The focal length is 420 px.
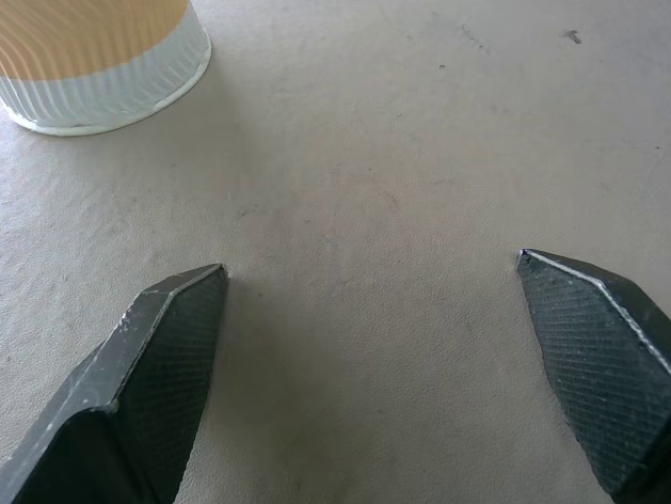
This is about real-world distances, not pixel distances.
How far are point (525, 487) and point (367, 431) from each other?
0.031 m

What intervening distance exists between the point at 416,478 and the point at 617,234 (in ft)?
0.258

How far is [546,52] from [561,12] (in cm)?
3.0

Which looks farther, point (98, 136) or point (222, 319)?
point (98, 136)

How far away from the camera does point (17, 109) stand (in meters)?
0.133

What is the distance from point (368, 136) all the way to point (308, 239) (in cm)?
4.0

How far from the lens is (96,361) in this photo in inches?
2.41

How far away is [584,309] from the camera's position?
0.074 m

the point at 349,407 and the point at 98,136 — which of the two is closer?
the point at 349,407

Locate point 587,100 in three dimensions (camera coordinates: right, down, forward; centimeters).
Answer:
(8.1, -4.9, 13.5)

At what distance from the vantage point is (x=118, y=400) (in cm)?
5.7

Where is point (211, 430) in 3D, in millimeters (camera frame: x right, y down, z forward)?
(-25, 36, 84)

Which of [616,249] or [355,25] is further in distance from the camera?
[355,25]

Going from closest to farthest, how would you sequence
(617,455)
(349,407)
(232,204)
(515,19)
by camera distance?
(617,455) < (349,407) < (232,204) < (515,19)

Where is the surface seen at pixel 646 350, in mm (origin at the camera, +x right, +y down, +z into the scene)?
(45, 14, 60)

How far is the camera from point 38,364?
9.1 cm

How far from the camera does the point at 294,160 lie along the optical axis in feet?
0.401

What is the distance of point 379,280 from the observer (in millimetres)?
102

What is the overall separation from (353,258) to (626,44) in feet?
0.443

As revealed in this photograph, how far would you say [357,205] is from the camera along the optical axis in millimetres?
113

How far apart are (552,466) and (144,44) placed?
0.150m

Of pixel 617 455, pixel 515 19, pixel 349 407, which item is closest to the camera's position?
pixel 617 455

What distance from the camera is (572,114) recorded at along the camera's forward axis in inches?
5.17
